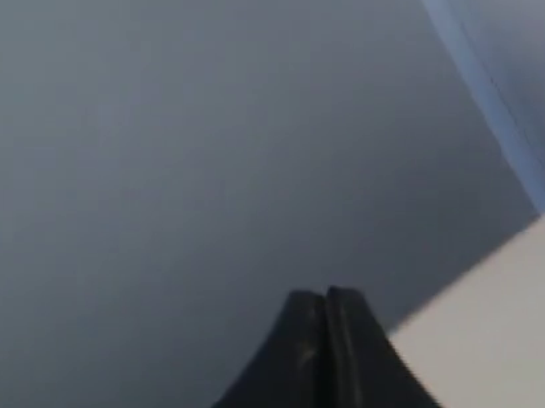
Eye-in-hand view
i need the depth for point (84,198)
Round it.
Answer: I'd estimate 89 centimeters.
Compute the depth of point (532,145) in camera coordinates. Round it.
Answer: That's 99 centimeters.
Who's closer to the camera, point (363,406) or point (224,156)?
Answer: Point (363,406), I think.
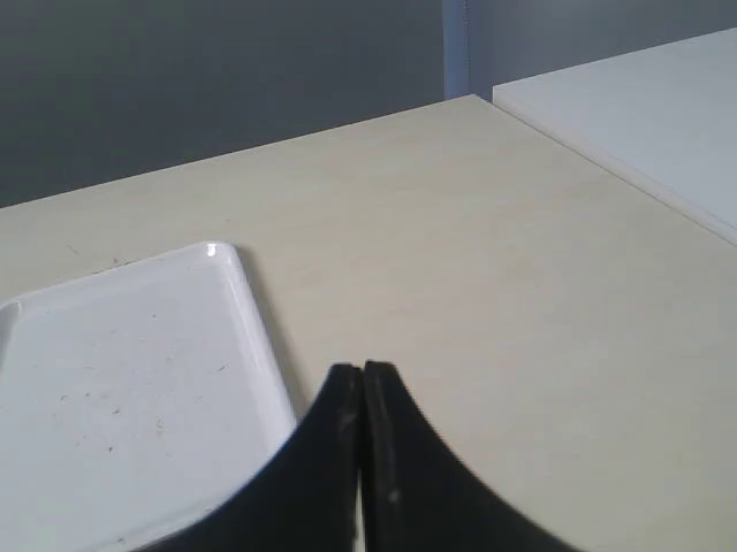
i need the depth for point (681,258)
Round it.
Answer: I'd estimate 41 centimeters.
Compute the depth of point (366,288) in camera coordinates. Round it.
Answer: That's 43 centimeters.
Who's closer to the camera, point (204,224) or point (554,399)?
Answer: Point (554,399), I think.
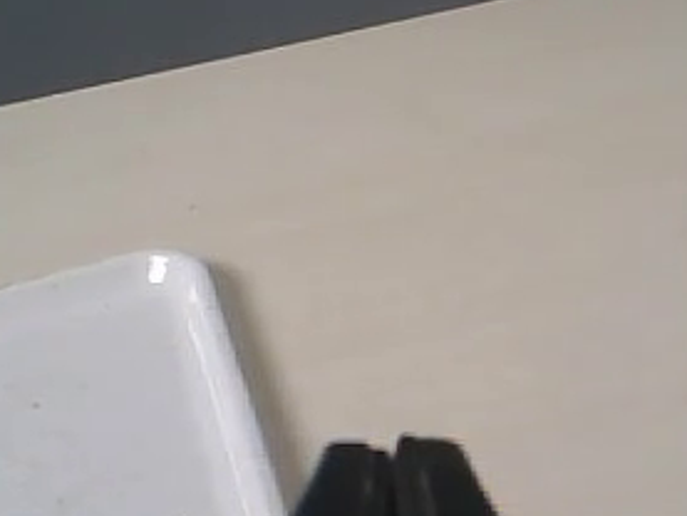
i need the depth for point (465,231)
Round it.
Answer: I'd estimate 51 centimeters.
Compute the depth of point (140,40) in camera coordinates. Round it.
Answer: That's 91 centimeters.
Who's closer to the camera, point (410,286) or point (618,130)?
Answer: Point (410,286), I think.
